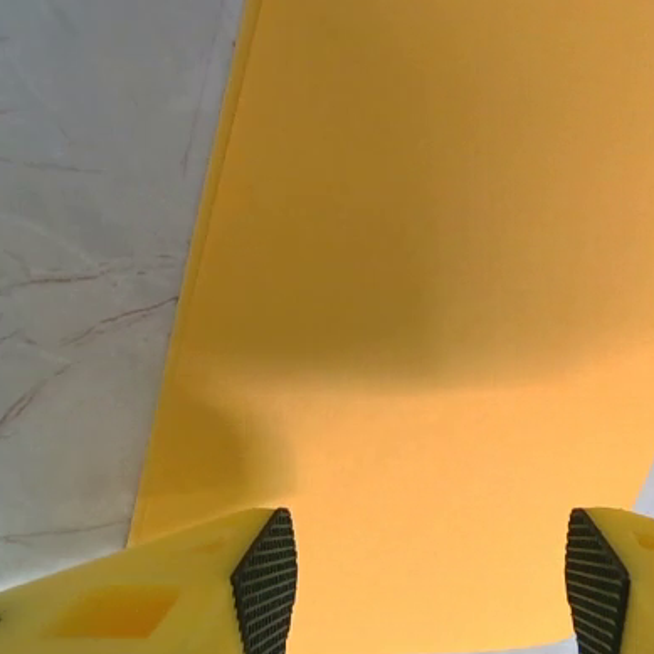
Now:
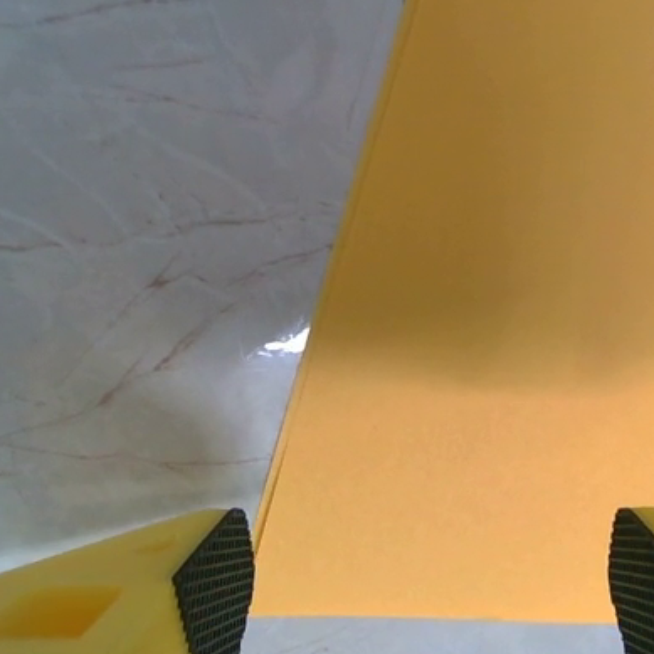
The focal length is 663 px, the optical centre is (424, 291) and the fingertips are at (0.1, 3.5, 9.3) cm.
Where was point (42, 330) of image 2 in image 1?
out of view
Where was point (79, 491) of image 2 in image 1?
out of view
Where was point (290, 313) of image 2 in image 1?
[135, 370]
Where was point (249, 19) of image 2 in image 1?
[58, 65]
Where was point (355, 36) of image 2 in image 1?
[182, 81]
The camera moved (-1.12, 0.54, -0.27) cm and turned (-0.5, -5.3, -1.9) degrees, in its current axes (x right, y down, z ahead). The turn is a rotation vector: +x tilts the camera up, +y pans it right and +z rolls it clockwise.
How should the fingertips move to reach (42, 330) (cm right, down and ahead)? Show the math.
Same point in image 1: out of view, so can't triangulate
Depth by eye ≈ 8.1 cm
Right of the camera = (x − centre x) × depth ÷ focal length = (42 − 424) × 8.1 ÷ 663 = -4.7 cm
Down from the camera = (y − centre y) × depth ÷ focal length = (330 − 291) × 8.1 ÷ 663 = 0.5 cm
From the fingertips = (right, down, depth) − fingertips = (-4.7, 0.5, 8.1) − (0.1, 3.5, 9.3) = (-4.8, -3.0, -1.2) cm
Between the fingers? no
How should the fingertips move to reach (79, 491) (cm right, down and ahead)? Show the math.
Same point in image 1: out of view, so can't triangulate
Depth by eye ≈ 9.3 cm
Right of the camera = (x − centre x) × depth ÷ focal length = (79 − 424) × 9.3 ÷ 663 = -4.8 cm
Down from the camera = (y − centre y) × depth ÷ focal length = (491 − 291) × 9.3 ÷ 663 = 2.8 cm
From the fingertips = (right, down, depth) − fingertips = (-4.8, 2.8, 9.3) − (0.1, 3.5, 9.3) = (-4.9, -0.7, 0.0) cm
Between the fingers? maybe
